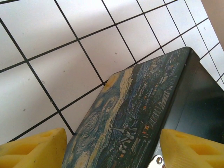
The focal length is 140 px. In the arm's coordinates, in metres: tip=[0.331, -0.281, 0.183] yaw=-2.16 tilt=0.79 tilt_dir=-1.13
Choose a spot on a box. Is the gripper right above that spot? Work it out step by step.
Box: at (133, 105)
Spot straight below the gripper: (68, 120)
Gap right in the image ≈ 0.043 m
Gap up in the image ≈ 0.022 m
Image right, in the arm's axes = (cos(yaw), sin(yaw)) = (cos(-2.16), sin(-2.16)) = (-0.556, -0.831)
Image up, in the arm's axes = (-sin(yaw), cos(yaw)) = (0.831, -0.556)
Move = gap right · image right + gap up · image up = 0.043 · (-0.556, -0.831) + 0.022 · (0.831, -0.556) = (-0.006, -0.048) m
New position = tip + move = (0.331, -0.281) + (-0.006, -0.048) = (0.325, -0.329) m
Distance to move = √((-0.006)² + (-0.048)²) = 0.048 m
Lined up (within 0.02 m)? 0.048 ≥ 0.02, so no
